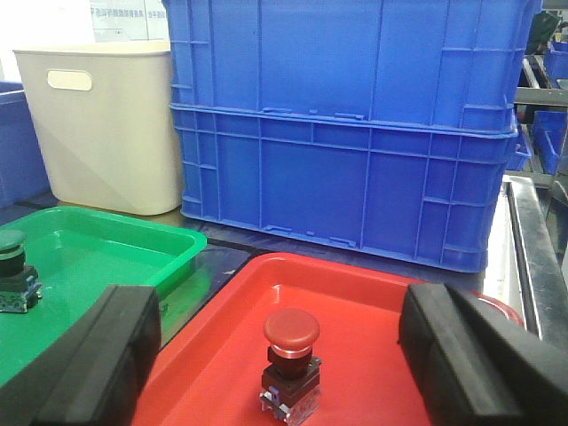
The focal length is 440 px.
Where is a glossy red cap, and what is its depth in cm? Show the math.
Position in the image: (290, 328)
Endpoints: (264, 333), (319, 333)
Size in the image = 319 - 264 = 55 px
Physical size: about 3.6 cm
Distance = focal length * physical size / size in the image = 440 * 3.6 / 55 = 28.8 cm
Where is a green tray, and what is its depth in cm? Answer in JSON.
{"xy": [83, 250], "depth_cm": 55.6}
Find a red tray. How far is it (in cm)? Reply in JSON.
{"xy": [204, 382], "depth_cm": 35.2}
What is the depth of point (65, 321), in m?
0.42
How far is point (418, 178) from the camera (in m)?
0.49
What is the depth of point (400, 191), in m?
0.50
